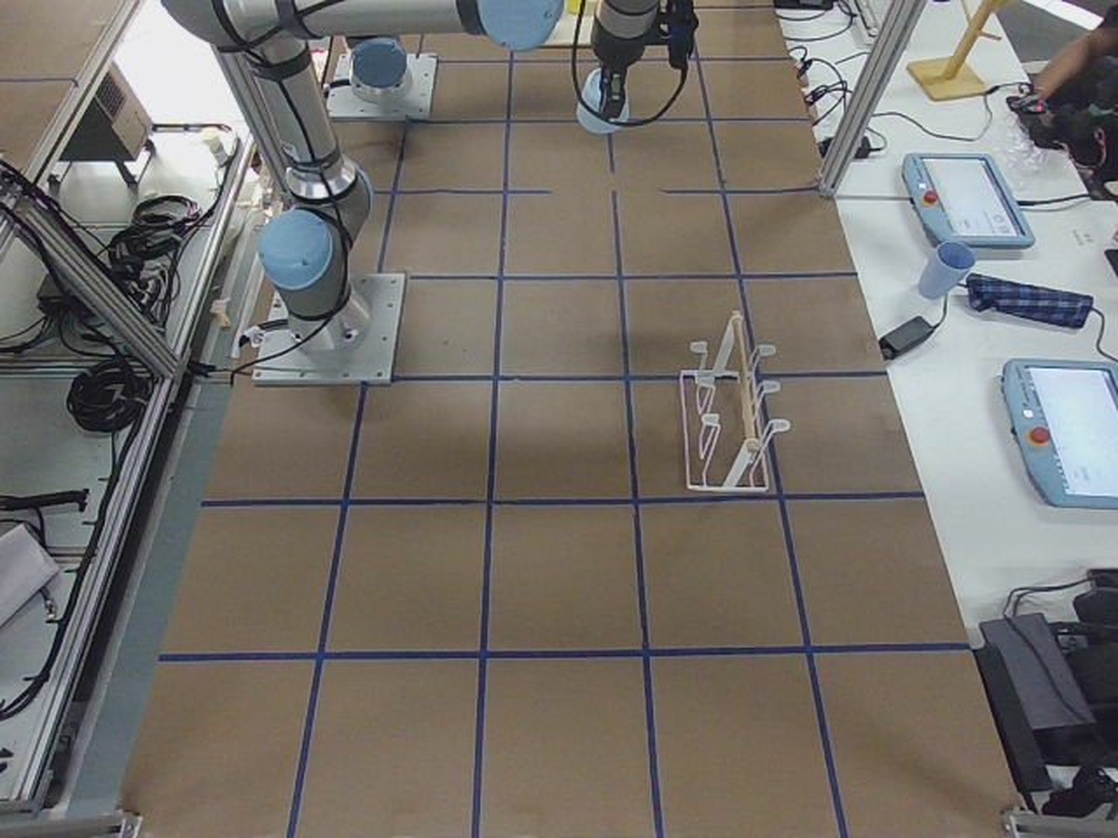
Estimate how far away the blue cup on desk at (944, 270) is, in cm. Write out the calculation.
Actual size ≈ 12.8 cm
Edges: (926, 297), (962, 244)
Apparent size = sqrt((962 - 926)^2 + (297 - 244)^2) = 64 px
Focal length ≈ 640 px
Depth = focal length * actual size / apparent size = 640 * 12.8 / 64 = 128.0 cm
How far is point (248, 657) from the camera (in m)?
0.946
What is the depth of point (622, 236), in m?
1.353
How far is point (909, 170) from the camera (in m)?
1.515
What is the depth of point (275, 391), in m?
1.170
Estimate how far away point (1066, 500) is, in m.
1.110
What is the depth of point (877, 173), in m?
1.558
